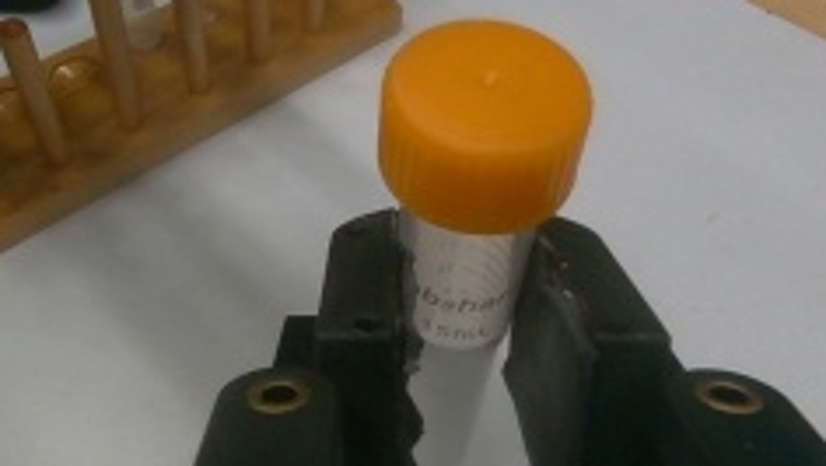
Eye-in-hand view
how wide would u say the orange cap is
[cm] Answer: 1.6cm
